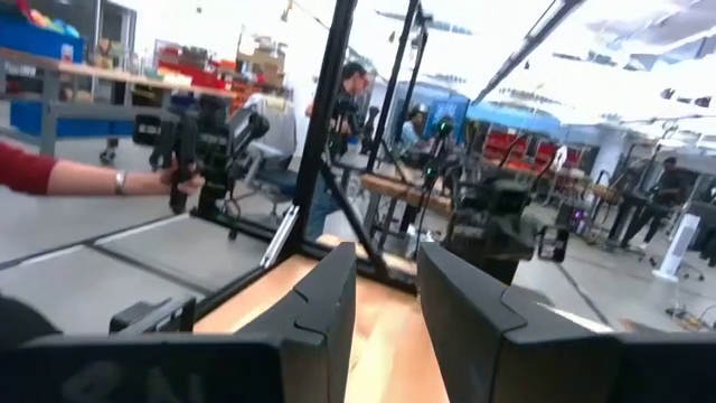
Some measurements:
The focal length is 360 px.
how much behind point (377, 141) is point (652, 103)
(in m)
About 2.37m

How far would I have to move to get from point (301, 39) to point (566, 175) in a straight line? (in m)
About 4.07m

How much distance lies between point (121, 115) and point (377, 141), point to point? (in m)
About 2.50m

Seen from the camera, which is farther off, point (115, 243) or point (254, 179)?
Point (254, 179)

Find the real distance, not the image one, between point (254, 179) and point (652, 103). (in m)
About 5.21m

camera-to-point (301, 39) minus camera-to-point (121, 115)? (in m)
About 1.36m

